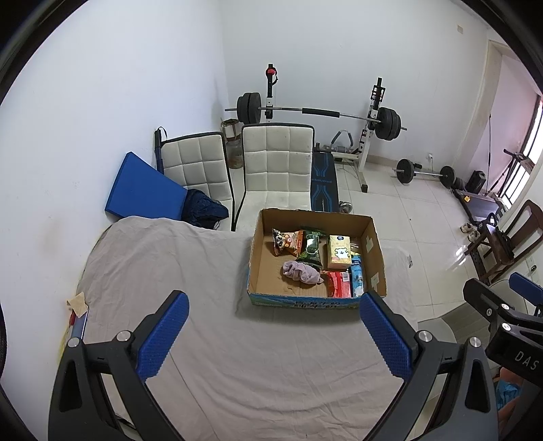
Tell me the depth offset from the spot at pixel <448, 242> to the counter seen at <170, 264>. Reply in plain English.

Depth difference is -3.0 ft.

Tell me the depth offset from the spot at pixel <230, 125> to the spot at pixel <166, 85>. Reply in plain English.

Depth difference is -3.0 ft.

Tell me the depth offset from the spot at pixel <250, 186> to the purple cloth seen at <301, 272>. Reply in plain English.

Depth difference is -2.4 ft.

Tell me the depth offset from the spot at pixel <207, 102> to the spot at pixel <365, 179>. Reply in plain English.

Depth difference is 1.9 ft.

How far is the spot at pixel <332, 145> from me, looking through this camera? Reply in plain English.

7.0 ft, roughly.

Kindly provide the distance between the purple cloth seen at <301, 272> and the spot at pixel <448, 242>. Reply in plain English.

Estimated: 6.3 ft.

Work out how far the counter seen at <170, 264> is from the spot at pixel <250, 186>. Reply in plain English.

I'd say 2.6 ft.

